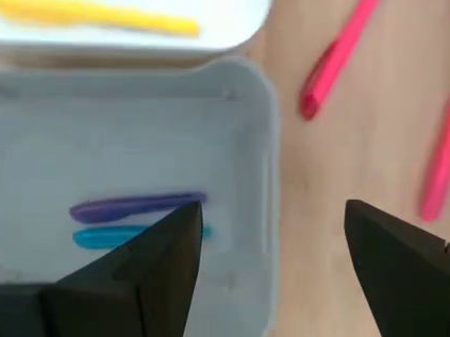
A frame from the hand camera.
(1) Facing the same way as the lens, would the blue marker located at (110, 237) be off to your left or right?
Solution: left
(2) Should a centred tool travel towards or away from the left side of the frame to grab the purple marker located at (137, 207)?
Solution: towards
